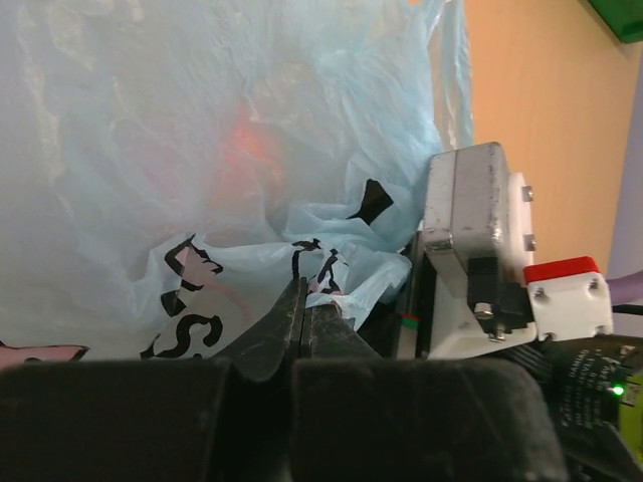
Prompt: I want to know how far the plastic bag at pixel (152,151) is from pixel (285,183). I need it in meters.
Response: roughly 0.085m

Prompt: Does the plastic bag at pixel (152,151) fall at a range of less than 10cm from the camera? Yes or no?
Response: No.

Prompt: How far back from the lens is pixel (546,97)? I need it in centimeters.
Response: About 47.4cm.

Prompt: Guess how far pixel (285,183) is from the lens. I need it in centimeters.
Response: I'd say 26.9cm.

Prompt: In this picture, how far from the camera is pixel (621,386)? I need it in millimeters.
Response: It's roughly 136mm from the lens.

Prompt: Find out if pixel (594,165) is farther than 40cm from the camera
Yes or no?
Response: Yes.

